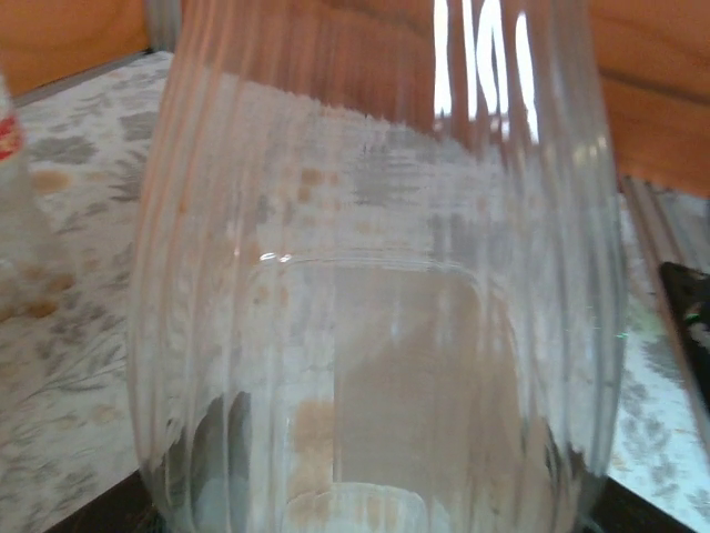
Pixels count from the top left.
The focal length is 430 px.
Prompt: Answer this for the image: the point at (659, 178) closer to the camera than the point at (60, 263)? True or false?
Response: false

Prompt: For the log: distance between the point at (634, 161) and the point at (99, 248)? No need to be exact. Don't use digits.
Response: six hundred seventy-seven millimetres

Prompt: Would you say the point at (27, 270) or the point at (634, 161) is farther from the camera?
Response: the point at (634, 161)

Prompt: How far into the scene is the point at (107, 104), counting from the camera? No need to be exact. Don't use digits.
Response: five hundred ten millimetres

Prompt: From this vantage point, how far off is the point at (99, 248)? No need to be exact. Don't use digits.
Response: three hundred forty-four millimetres

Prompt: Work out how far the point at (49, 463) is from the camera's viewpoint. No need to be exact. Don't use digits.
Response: two hundred twenty-eight millimetres

